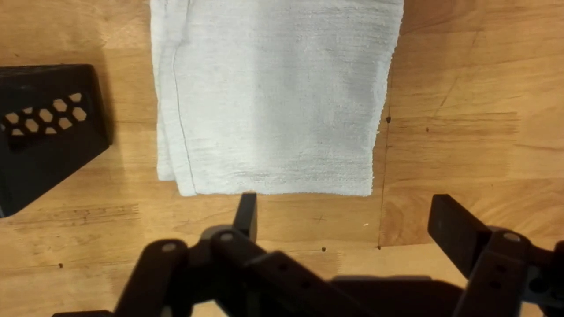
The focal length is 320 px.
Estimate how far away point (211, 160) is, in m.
0.299
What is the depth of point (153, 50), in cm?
28.4
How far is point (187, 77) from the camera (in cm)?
27.3
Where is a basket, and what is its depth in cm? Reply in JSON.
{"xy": [49, 154], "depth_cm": 22.8}
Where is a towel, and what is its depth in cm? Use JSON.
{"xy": [273, 97], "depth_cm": 28.3}
